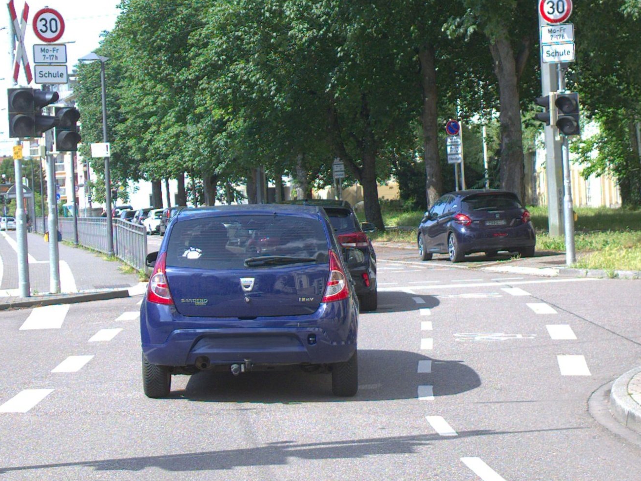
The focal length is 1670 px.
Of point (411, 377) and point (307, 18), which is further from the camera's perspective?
point (307, 18)

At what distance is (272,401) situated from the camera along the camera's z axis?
1295 cm

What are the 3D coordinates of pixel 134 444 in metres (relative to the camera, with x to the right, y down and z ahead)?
(-1.20, 1.31, 10.79)

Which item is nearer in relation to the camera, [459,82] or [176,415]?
[176,415]

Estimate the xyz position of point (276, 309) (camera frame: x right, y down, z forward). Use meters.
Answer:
(-0.33, 0.52, 12.59)

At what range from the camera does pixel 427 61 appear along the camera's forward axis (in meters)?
50.6

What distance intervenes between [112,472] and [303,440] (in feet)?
5.40

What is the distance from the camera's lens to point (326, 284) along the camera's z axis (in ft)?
41.6

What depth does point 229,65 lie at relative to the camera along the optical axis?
5291cm

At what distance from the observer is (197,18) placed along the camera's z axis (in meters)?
53.5

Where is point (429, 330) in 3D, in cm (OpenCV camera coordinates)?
(122, 100, 1875)

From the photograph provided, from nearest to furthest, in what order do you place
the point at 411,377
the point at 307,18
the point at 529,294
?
1. the point at 411,377
2. the point at 529,294
3. the point at 307,18

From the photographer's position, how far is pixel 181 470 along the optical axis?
386 inches

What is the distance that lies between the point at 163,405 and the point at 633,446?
12.6 feet

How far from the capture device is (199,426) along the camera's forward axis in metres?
11.6

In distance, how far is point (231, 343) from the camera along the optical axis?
12.6m

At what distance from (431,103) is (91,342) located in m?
32.7

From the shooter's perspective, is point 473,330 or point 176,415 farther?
point 473,330

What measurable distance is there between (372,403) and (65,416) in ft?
7.82

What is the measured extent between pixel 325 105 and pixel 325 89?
580 mm

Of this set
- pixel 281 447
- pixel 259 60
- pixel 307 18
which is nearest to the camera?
pixel 281 447

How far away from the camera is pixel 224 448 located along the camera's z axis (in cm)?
1058

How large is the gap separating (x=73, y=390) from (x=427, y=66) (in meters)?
37.7
